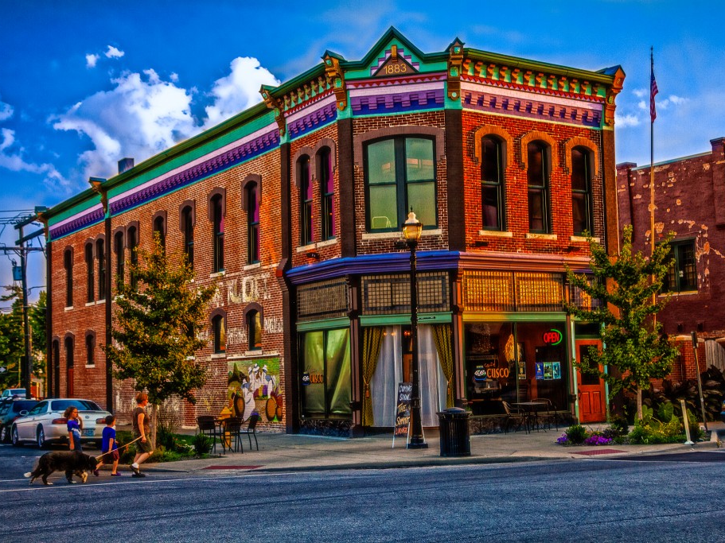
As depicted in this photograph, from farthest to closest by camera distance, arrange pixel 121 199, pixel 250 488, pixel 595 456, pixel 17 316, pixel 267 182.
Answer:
1. pixel 17 316
2. pixel 121 199
3. pixel 267 182
4. pixel 595 456
5. pixel 250 488

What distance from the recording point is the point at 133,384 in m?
35.6

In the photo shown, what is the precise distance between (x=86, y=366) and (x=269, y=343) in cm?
1569

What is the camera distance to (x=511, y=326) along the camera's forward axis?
2545cm

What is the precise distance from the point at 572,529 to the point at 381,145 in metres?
17.4

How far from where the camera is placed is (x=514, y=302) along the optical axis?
83.2 feet

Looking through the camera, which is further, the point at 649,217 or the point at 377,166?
the point at 649,217

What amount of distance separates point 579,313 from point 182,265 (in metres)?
10.0

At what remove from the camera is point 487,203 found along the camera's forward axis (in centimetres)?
2547

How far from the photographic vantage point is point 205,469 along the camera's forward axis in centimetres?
1902

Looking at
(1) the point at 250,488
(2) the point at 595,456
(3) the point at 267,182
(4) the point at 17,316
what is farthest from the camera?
(4) the point at 17,316

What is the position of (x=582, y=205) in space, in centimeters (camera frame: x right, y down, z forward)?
(675, -202, 2731)

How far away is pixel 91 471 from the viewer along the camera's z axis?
17385 mm

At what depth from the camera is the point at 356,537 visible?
9109mm

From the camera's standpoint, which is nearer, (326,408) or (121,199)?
(326,408)

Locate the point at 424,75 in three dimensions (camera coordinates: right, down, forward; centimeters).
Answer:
(173, -549, 2488)

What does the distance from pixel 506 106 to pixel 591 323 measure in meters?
7.06

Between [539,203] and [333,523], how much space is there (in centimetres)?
1794

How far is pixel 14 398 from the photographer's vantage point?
32.7 meters

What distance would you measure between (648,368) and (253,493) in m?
11.5

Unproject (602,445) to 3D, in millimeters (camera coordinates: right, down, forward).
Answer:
(5556, 4042, 20679)

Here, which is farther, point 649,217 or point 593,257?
point 649,217

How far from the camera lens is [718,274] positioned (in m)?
35.7
